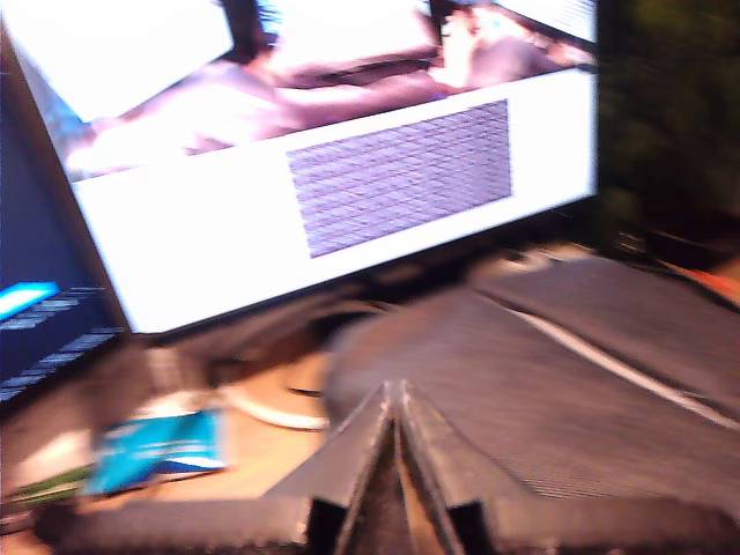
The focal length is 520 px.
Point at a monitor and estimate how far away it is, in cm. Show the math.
Pixel: (382, 132)
Edges: (61, 167), (594, 167)
Apparent size = 594 − 61 = 533 px
Real size ≈ 55.8 cm
Depth = focal length × real size / apparent size = 520 × 55.8 / 533 = 54.4 cm
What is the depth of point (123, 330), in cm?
45.7
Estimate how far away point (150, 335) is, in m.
0.47
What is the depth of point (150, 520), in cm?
5.7
